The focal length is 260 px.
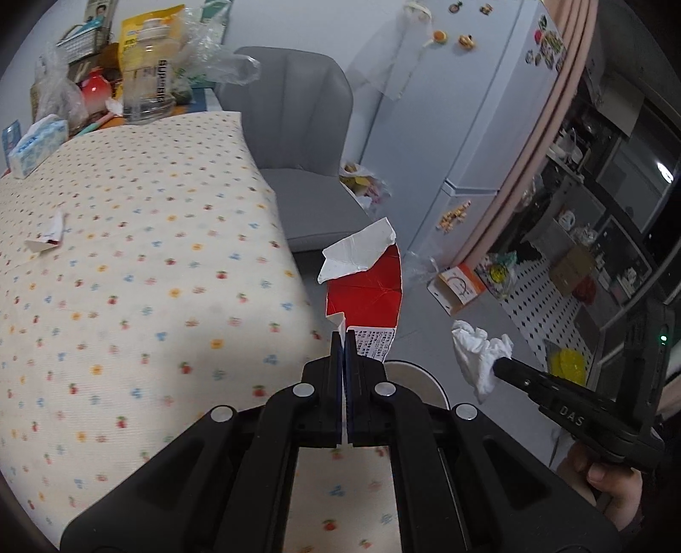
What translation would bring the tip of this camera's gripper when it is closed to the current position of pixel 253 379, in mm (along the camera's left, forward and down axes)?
(50, 8, 28)

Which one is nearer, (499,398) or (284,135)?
(284,135)

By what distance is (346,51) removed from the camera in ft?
2.546

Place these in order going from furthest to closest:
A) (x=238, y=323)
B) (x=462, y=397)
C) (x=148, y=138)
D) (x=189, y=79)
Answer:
1. (x=462, y=397)
2. (x=189, y=79)
3. (x=148, y=138)
4. (x=238, y=323)

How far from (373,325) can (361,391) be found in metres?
0.048

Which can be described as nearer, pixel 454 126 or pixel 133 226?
pixel 133 226

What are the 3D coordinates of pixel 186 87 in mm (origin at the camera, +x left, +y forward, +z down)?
(360, 416, -434)

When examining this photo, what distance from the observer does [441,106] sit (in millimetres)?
772

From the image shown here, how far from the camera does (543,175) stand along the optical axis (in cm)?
116.8

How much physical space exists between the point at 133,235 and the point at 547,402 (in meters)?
0.352

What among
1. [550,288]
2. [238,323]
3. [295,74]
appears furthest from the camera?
[550,288]

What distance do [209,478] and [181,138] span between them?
436 millimetres

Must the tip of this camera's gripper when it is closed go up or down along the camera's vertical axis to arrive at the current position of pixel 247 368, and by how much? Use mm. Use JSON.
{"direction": "down", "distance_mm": 22}

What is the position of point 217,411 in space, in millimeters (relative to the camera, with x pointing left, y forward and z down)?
(37, 65, 42)

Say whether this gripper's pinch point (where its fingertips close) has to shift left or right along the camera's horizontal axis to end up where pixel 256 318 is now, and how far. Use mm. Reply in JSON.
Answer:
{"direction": "left", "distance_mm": 55}

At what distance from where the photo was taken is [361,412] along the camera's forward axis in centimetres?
7.2

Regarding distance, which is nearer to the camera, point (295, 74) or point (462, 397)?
point (295, 74)

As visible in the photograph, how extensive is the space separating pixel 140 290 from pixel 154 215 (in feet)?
0.292

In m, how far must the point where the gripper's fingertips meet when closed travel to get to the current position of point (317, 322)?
0.062

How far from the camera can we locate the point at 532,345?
1260mm

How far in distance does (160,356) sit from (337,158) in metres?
0.925

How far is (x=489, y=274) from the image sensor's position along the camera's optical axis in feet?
4.788

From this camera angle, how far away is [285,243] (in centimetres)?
23.8

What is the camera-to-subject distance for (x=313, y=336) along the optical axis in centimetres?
17.3

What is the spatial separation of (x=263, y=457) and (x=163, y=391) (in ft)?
0.356

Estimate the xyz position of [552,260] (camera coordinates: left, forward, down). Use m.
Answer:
(-2.283, 2.136, -0.138)

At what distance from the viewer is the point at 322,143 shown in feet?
2.868
